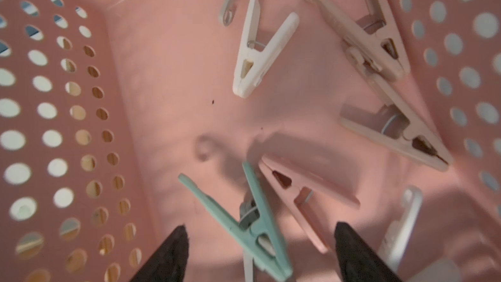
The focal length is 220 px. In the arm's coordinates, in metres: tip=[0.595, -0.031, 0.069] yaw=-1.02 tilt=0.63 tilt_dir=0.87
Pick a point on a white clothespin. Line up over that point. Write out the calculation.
White clothespin: pixel (254, 61)
Going straight down, the gripper lands at: (265, 220)
Gap right in the picture ≈ -0.010 m
Gap up in the picture ≈ 0.083 m
Picture right, in the arm's axes = (cos(yaw), sin(yaw)) = (cos(-1.02), sin(-1.02)) = (0.523, -0.852)
Picture up, in the arm's axes = (-sin(yaw), cos(yaw)) = (0.852, 0.523)
Move = gap right × picture right + gap up × picture up = -0.010 × (0.523, -0.852) + 0.083 × (0.852, 0.523) = (0.065, 0.052) m
Goal = tip + move = (0.595, -0.031) + (0.065, 0.052) = (0.660, 0.021) m
Distance to move = √(0.065² + 0.052²) = 0.083 m
Lined up already (within 0.02 m)? 0.083 ≥ 0.02, so no
